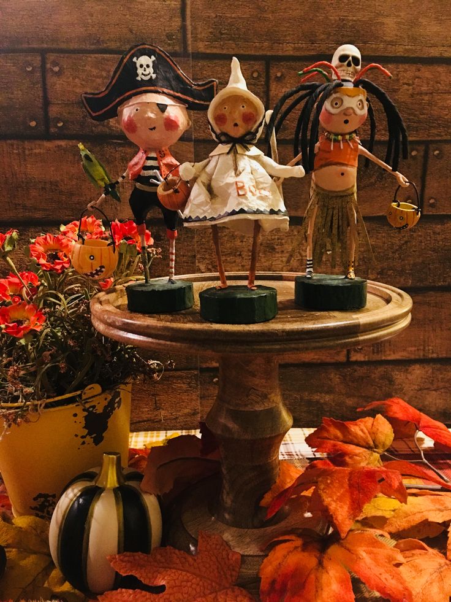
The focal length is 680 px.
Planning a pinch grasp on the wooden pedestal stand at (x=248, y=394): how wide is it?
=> 25.8 cm or so.
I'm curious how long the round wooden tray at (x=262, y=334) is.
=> I'd say 24.3 cm.
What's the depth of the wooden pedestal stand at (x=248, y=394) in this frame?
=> Depth: 60.2 cm.
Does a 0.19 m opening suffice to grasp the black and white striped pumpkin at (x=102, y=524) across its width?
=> yep
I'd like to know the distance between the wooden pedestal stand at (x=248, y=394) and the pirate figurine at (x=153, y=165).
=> Close to 22.5 cm.
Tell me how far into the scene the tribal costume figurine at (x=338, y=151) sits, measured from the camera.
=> Roughly 61.9 cm from the viewpoint.
